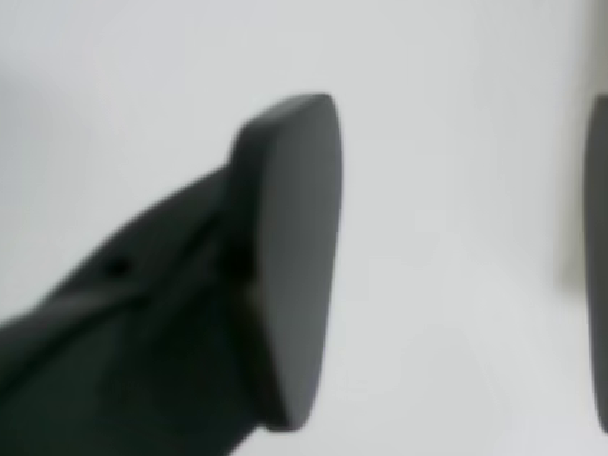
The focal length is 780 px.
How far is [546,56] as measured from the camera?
0.177 metres

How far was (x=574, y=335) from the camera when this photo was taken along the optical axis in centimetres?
18.9

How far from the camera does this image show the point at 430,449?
7.76 inches

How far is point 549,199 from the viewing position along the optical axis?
18.3cm

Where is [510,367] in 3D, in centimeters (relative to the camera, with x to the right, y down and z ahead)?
(5.2, 3.5, 19.2)

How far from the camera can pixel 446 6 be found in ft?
0.574

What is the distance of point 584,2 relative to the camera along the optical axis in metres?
0.174

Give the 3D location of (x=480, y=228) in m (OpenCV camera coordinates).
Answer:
(0.043, 0.000, 0.186)

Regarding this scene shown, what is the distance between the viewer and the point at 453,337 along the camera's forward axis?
0.191 metres

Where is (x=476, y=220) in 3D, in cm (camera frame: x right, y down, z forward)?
(4.2, -0.2, 18.5)

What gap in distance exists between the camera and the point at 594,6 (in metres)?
0.174

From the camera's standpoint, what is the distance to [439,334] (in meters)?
0.191
